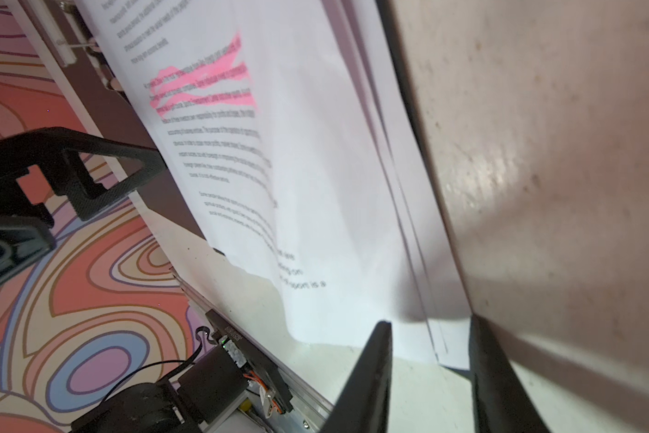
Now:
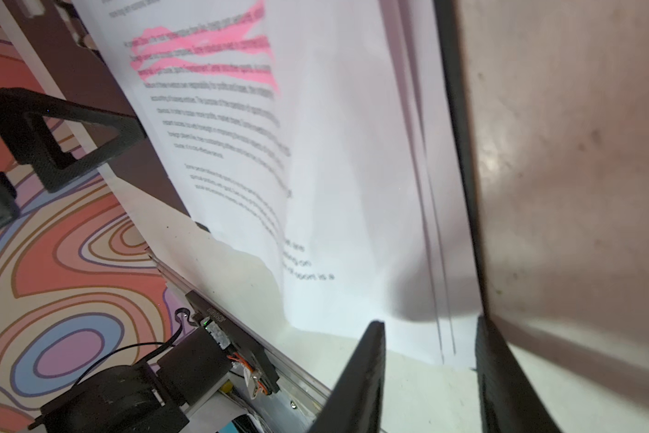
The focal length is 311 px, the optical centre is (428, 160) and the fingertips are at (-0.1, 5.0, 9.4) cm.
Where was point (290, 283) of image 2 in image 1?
[287, 294]
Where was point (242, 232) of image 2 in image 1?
[251, 254]
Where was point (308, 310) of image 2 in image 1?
[305, 320]
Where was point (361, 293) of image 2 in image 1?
[352, 299]
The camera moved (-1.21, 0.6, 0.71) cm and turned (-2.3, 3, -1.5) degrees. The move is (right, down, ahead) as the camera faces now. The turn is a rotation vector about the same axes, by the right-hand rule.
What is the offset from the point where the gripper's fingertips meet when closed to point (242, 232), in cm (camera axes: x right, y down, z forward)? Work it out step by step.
Same point in image 1: (251, 254)
Lens distortion: small
Without the rotation = (251, 254) rotated by (2.3, -3, 1.5) degrees = (229, 238)
Shift in x = 229 − 242 = -13 px
Pixels from centre = 229 − 428 = -199 px
Depth = (focal length × move right − pixels from centre × move ahead) ÷ shift = (311 × (-1.21) − (-199) × 0.71) ÷ (-13) = (-376.31 − (-141.29)) ÷ (-13) = -235.02 ÷ (-13) = 18.1 cm
Right of the camera ≈ -10.8 cm
Down from the camera ≈ 3.9 cm
From the fingertips = (right, down, depth) − fingertips = (-10.8, 3.9, 18.1) − (-0.1, 5.0, 9.4) = (-10.7, -1.1, 8.7) cm
If I closed now, would that point be between the fingertips? no
